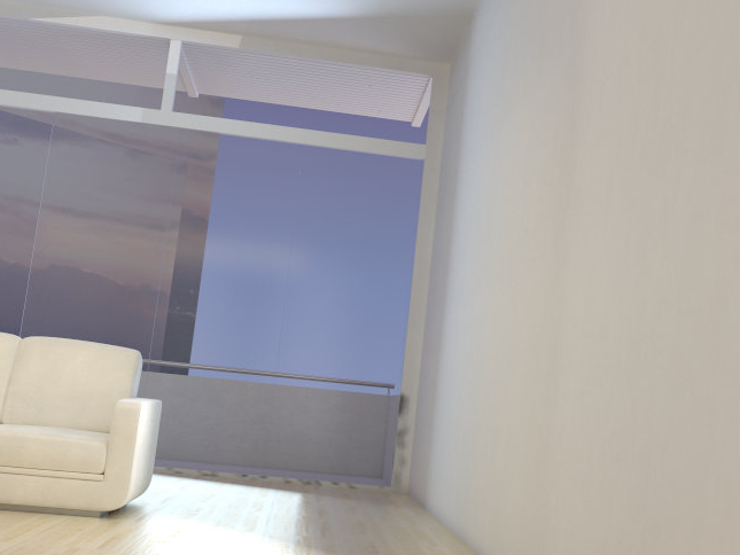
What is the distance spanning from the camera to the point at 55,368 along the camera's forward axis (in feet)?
18.4

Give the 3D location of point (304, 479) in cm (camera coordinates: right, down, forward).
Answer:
(-51, 160, 811)

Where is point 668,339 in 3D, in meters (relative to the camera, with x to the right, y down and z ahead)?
(0.77, 0.16, 2.58)

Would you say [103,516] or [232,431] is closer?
[103,516]

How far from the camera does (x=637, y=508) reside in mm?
2677

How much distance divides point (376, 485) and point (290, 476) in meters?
0.69

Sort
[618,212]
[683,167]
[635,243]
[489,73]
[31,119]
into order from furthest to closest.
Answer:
[31,119] → [489,73] → [618,212] → [635,243] → [683,167]

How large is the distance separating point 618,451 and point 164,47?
687 centimetres

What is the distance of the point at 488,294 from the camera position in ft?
17.7

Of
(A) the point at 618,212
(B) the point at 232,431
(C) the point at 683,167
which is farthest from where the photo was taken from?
(B) the point at 232,431

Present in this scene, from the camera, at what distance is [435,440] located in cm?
683

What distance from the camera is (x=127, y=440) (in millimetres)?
4999

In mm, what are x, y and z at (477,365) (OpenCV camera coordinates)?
(584, 474, 5476)

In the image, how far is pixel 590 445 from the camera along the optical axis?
318cm

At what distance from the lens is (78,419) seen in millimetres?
5523

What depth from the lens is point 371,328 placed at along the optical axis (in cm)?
833

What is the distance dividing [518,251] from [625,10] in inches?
62.7

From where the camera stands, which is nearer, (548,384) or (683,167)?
(683,167)

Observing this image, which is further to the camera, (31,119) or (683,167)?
(31,119)

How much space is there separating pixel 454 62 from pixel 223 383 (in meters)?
3.19

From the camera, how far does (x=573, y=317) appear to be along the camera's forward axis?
11.7 feet

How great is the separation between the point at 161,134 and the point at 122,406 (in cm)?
384

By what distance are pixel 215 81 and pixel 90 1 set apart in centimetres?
164
